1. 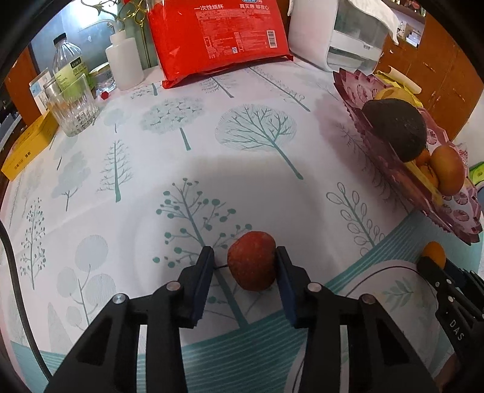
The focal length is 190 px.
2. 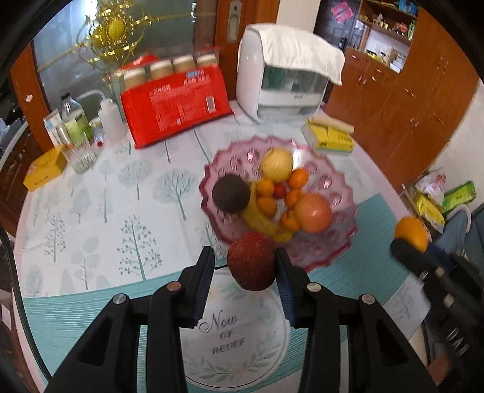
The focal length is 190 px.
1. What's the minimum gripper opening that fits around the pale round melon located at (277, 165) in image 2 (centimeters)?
5.7 cm wide.
